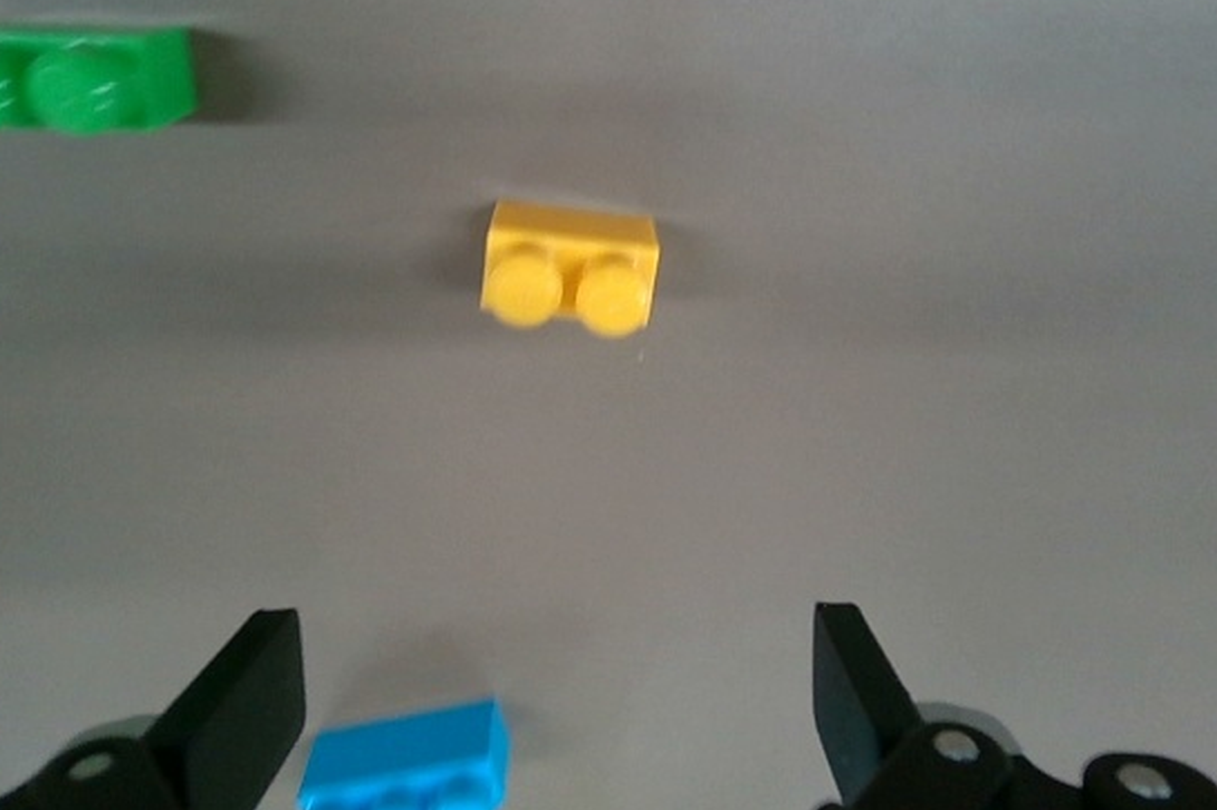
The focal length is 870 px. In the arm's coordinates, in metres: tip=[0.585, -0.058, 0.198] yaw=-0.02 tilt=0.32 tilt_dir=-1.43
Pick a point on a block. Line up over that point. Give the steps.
Block: pixel (557, 262)
Going straight down, the gripper lands at: (561, 300)
Error right in the image ≈ -0.001 m
Error up in the image ≈ 0.009 m
Image right, in the arm's axes = (cos(yaw), sin(yaw)) = (cos(-0.02), sin(-0.02)) = (1.000, -0.020)
Image up, in the arm's axes = (-sin(yaw), cos(yaw)) = (0.020, 1.000)
Move = error right × image right + error up × image up = -0.001 × (1.000, -0.020) + 0.009 × (0.020, 1.000) = (-0.001, 0.009) m
New position = tip + move = (0.585, -0.058) + (-0.001, 0.009) = (0.584, -0.049) m
Length of the move = √((-0.001)² + 0.009²) = 0.009 m
Lined up to begin with (within 0.02 m)? 0.009 < 0.02, so yes
